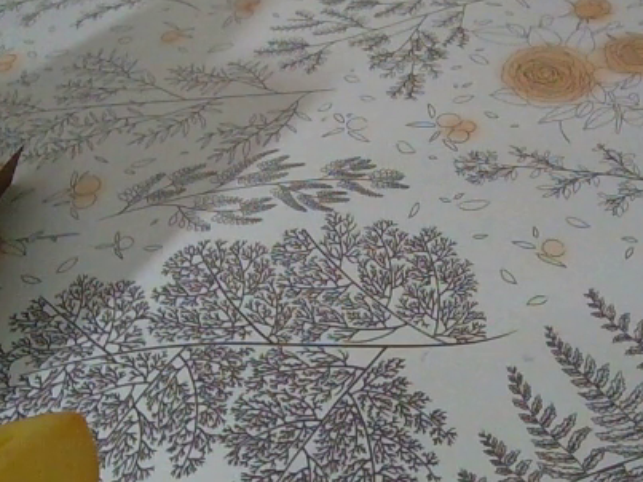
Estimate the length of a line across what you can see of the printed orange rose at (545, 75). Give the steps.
Physical size ≈ 3.8 cm
Opposite edges: (503, 75), (592, 75)
Size in the image = 592 - 503 = 89 px
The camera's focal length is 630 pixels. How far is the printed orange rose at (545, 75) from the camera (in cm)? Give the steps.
Depth = focal length · physical size / size in the image = 630 · 3.8 / 89 = 26.9 cm
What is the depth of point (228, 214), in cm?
22.6
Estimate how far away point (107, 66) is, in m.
0.289
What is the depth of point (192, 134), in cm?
25.5
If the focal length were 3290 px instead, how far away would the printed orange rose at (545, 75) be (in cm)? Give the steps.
Depth = focal length · physical size / size in the image = 3290 · 3.8 / 89 = 140.5 cm
